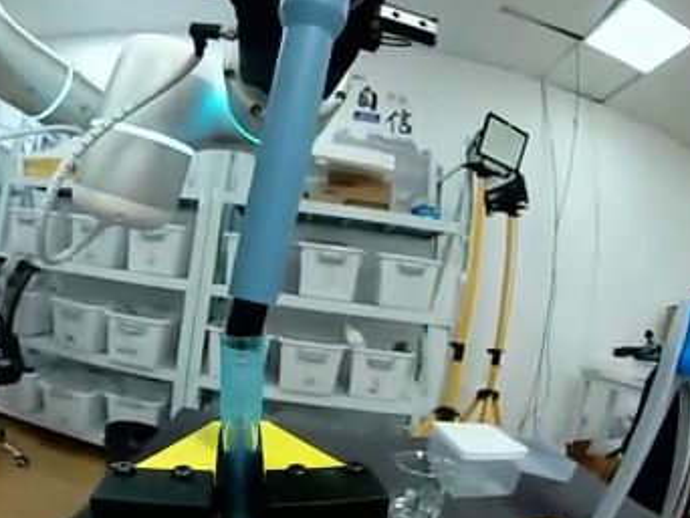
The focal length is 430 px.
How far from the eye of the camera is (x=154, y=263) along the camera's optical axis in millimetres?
1786

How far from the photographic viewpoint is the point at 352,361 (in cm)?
184.5

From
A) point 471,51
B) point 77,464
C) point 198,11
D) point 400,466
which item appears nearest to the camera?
point 400,466

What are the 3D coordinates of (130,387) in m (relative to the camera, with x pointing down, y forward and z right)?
(0.659, 1.872, -1.056)

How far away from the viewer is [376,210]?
188.2cm

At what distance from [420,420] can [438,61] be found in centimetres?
217.9

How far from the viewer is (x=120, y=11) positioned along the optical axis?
216.8 cm

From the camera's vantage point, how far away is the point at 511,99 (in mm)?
2615

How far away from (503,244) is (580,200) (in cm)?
76.5

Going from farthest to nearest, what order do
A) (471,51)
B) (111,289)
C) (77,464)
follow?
(471,51), (111,289), (77,464)

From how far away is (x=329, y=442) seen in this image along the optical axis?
2.074 ft

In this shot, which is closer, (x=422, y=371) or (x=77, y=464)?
(x=77, y=464)

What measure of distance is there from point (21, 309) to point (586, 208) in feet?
11.357

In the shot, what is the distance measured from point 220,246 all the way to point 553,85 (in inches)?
101.69

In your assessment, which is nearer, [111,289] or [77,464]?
[77,464]

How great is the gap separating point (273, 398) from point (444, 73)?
2214 mm

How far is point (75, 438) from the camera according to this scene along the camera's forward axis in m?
1.785

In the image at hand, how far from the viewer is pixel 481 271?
2428 millimetres

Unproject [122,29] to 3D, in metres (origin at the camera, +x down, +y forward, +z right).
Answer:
(-1.671, 2.395, -1.471)

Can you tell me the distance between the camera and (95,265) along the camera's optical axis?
1758 millimetres

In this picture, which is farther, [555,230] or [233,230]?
[555,230]

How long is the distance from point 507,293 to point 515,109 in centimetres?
133.8

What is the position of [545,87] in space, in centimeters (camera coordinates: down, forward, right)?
(-120.1, 266.3, 151.3)
